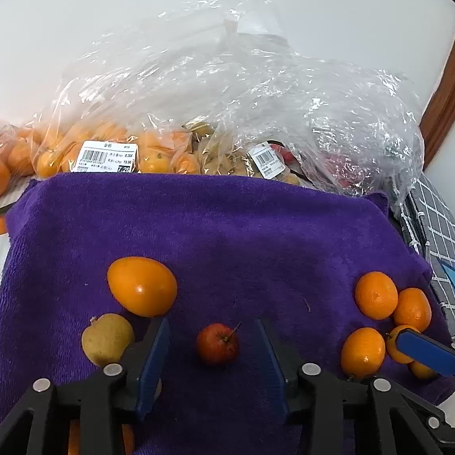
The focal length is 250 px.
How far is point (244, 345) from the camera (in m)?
0.141
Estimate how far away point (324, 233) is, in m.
0.221
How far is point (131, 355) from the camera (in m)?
0.087
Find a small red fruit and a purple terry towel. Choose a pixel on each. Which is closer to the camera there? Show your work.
Small red fruit: pixel (216, 342), depth ≈ 12.1 cm
Purple terry towel: pixel (247, 248), depth ≈ 18.9 cm
Depths: 12.1 < 18.9
Closer to the camera: small red fruit
